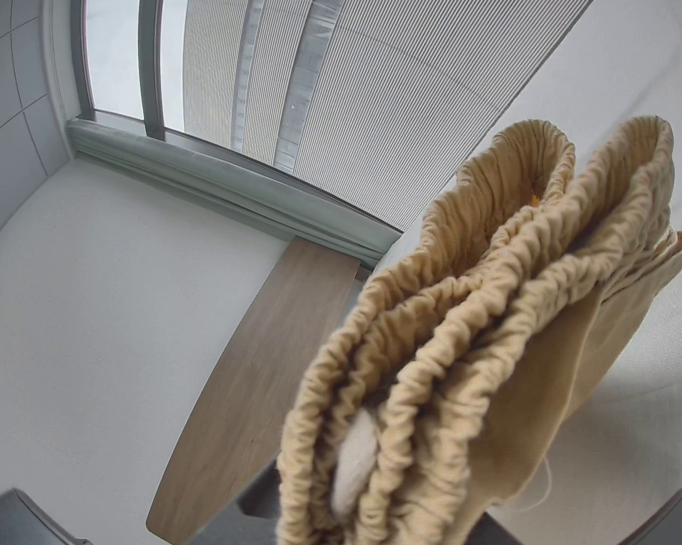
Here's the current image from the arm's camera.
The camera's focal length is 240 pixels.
Looking through the camera, pixel (x=201, y=253) is about 118.4cm away.
Of pixel (x=408, y=204) and pixel (x=220, y=412), the one in front from the camera's view is pixel (x=220, y=412).
The distance of pixel (x=183, y=108) from pixel (x=232, y=131) is about 35.4cm.
The camera is separated from pixel (x=183, y=108) by 108.7cm.
Pixel (x=408, y=204) and pixel (x=320, y=232) are 45.0cm apart.
Pixel (x=232, y=131) appears at a camera distance of 113.4cm.
From the lens, pixel (x=257, y=271) is about 122.4cm away.
Measured from the camera, pixel (x=320, y=232) is 123.6cm away.
